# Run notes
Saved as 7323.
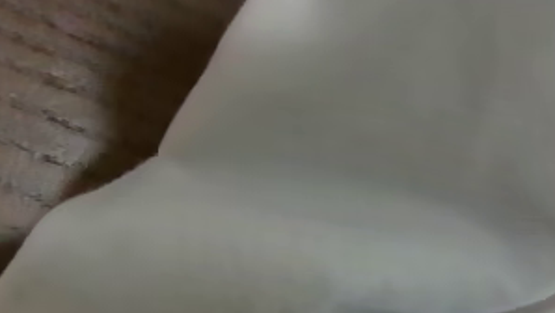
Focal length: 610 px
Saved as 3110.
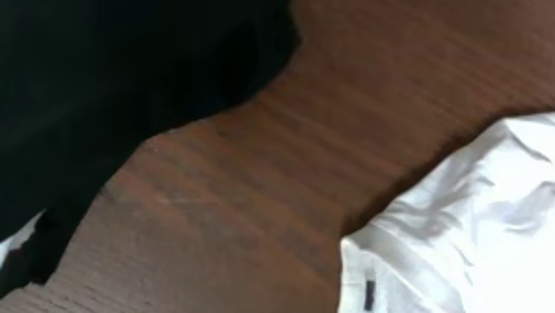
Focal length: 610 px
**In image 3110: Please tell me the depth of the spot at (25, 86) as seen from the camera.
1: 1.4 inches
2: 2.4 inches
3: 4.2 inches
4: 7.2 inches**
4

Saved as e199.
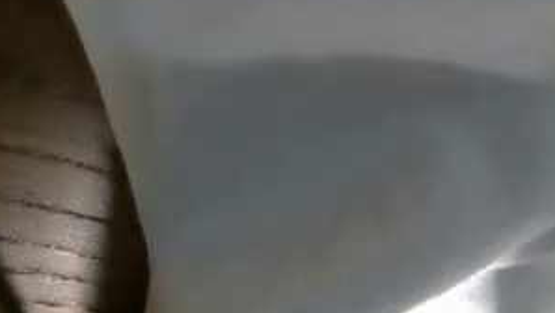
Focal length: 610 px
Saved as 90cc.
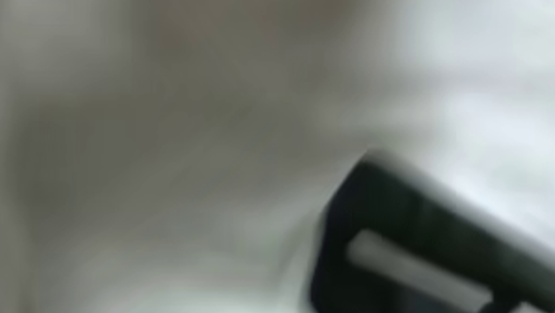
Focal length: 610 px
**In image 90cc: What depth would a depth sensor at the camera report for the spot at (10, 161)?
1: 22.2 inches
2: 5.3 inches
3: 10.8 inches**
2

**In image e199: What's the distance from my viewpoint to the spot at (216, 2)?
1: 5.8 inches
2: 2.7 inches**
2

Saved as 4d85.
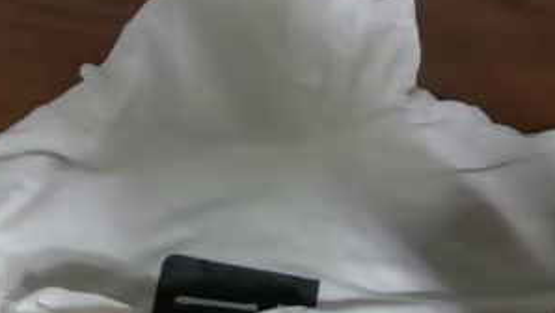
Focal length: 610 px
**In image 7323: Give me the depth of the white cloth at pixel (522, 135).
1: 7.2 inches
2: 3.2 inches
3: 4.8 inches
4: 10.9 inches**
2

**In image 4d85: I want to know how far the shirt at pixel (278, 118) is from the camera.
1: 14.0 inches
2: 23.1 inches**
1

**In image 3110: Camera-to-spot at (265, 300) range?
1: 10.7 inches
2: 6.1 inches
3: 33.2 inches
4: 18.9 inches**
1

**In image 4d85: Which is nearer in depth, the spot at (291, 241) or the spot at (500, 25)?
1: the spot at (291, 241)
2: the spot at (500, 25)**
1

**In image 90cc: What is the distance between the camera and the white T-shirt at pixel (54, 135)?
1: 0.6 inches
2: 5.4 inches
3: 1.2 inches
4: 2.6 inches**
2

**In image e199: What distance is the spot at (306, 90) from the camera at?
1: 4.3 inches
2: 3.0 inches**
2

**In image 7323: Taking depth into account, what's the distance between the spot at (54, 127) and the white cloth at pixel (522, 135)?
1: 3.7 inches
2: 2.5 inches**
2

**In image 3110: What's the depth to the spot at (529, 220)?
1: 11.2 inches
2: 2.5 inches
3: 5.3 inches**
1

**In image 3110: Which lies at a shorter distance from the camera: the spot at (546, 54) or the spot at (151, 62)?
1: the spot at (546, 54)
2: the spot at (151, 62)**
2

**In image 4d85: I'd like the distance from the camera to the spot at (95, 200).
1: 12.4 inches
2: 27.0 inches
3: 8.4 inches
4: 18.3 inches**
1

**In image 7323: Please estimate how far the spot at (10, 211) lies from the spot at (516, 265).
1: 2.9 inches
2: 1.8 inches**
1

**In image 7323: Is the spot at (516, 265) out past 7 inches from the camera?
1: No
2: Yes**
1

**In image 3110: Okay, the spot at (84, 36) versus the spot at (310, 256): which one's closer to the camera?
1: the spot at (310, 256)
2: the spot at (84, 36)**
2

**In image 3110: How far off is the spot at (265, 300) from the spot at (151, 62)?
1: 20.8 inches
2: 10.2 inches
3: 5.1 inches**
3

